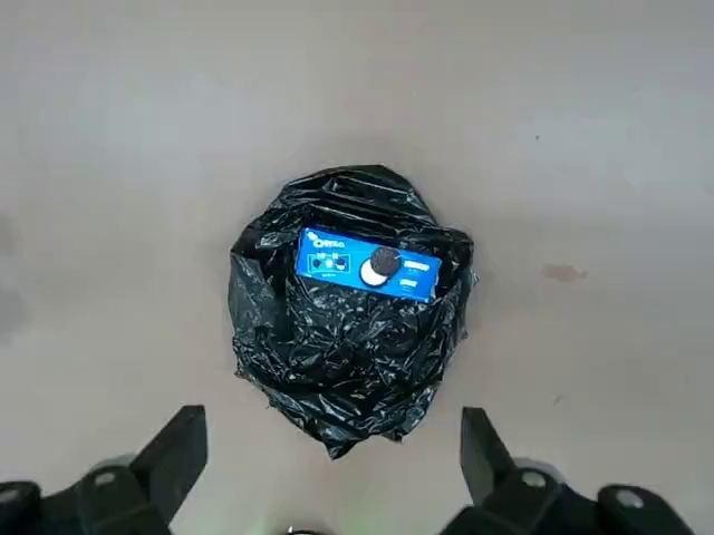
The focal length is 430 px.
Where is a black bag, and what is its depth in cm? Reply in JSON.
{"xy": [350, 361], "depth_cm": 63.3}
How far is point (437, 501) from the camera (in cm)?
70.5
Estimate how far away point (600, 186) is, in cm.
59.7
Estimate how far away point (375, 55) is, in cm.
54.4
